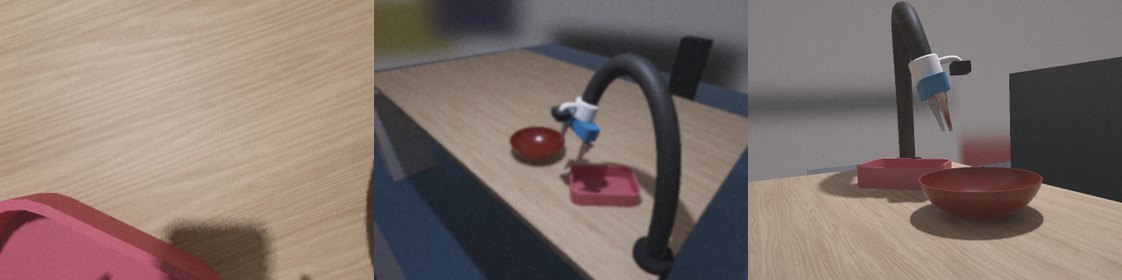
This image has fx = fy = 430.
From where the picture was taken, the surface at (88, 122) is about 234 mm away.
Measured in 3D, the distance from the surface at (144, 5) to the surface at (39, 162) is 103 mm.
In this image, the depth of the surface at (144, 5) is roughly 239 mm.
From the look of it, the surface at (176, 190) is 233 mm from the camera.
The surface at (39, 162) is at a depth of 232 mm.
